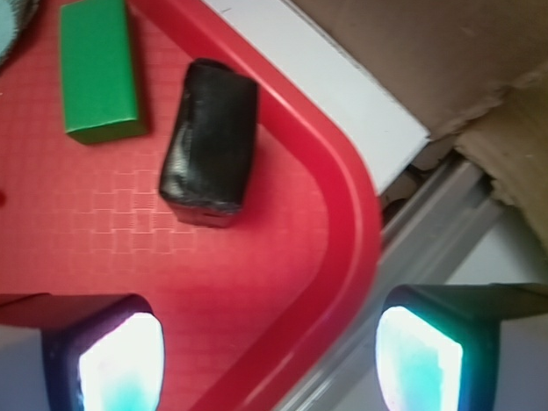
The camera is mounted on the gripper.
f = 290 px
distance from camera to the point at x=224, y=115?
(1) 13.4 cm
(2) 8.0 cm
(3) 22.4 cm
Answer:
2
Distance between the point at x=205, y=332 and the point at x=342, y=390 please
(1) 6.4 cm
(2) 12.4 cm
(3) 46.7 cm
(4) 24.0 cm
Answer:
1
the point at x=405, y=146 further than 30 cm from cam
(1) No
(2) Yes
Answer:
1
